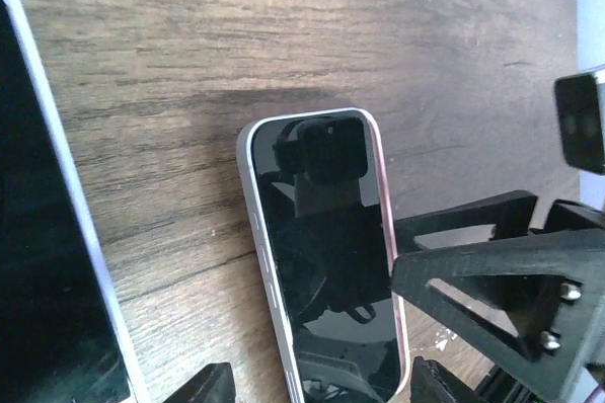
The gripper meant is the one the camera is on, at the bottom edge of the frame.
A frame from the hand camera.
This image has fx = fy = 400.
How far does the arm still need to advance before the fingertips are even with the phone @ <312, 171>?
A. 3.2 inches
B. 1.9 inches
A.
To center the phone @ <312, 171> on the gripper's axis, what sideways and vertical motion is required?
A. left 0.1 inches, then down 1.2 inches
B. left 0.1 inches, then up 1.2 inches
B.
